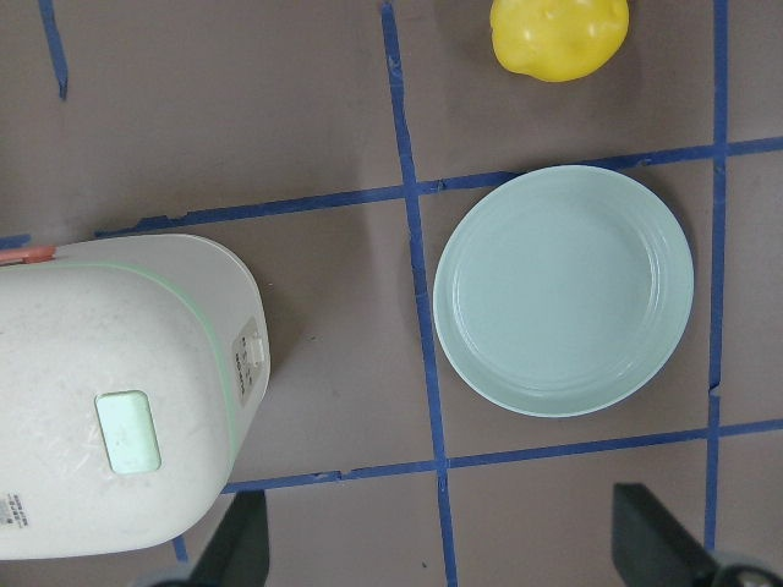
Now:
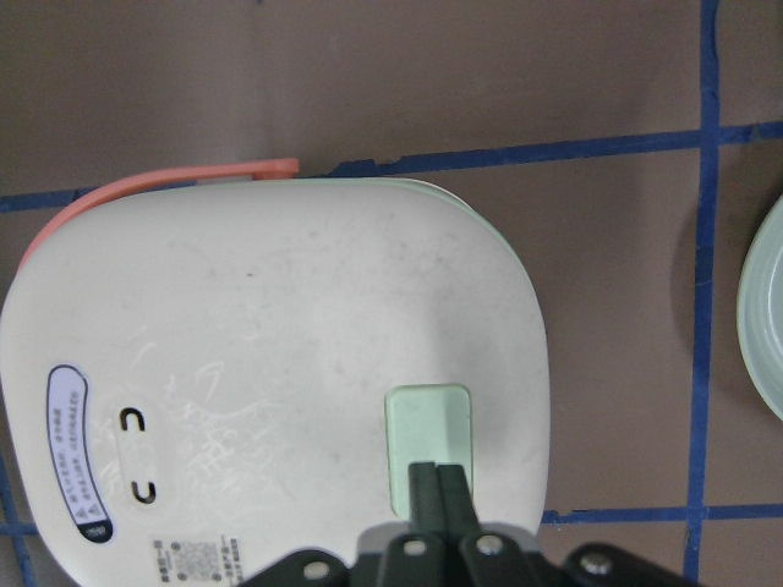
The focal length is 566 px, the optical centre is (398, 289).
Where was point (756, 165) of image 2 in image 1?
[446, 209]
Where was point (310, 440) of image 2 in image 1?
[52, 430]
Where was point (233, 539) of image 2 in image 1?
[15, 496]
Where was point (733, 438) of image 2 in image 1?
[460, 406]
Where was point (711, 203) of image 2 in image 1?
[418, 237]
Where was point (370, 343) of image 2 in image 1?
[79, 369]
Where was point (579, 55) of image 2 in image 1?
[309, 134]
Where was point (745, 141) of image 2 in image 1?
[436, 191]
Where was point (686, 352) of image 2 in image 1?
[417, 346]
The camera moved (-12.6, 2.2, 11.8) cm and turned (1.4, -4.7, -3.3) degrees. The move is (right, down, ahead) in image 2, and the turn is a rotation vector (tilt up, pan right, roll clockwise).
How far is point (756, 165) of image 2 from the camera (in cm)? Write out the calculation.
Same point in image 1: (446, 209)
Lens distortion: small
With the camera's turn undone = (446, 209) rotated by (-1.4, 4.7, 3.3) degrees = (497, 227)
Disparity in x = 497 - 756 = -259 px
Pixels from centre = 497 - 398 = 99 px
Depth = (focal length * move right - pixels from centre * move ahead) / disparity = (566 * (-12.6) - 99 * 11.8) / (-259) = (-7131.6 - 1168.2) / (-259) = -8299.8 / (-259) = 32.0 cm
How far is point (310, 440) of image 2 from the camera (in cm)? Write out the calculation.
Same point in image 1: (52, 430)
Lens distortion: small
With the camera's turn undone = (52, 430) rotated by (-1.4, 4.7, 3.3) degrees = (104, 420)
Disparity in x = 104 - 310 = -206 px
Pixels from centre = 104 - 398 = -294 px
Depth = (focal length * move right - pixels from centre * move ahead) / disparity = (566 * (-12.6) - (-294) * 11.8) / (-206) = (-7131.6 - (-3469.2)) / (-206) = -3662.4 / (-206) = 17.8 cm
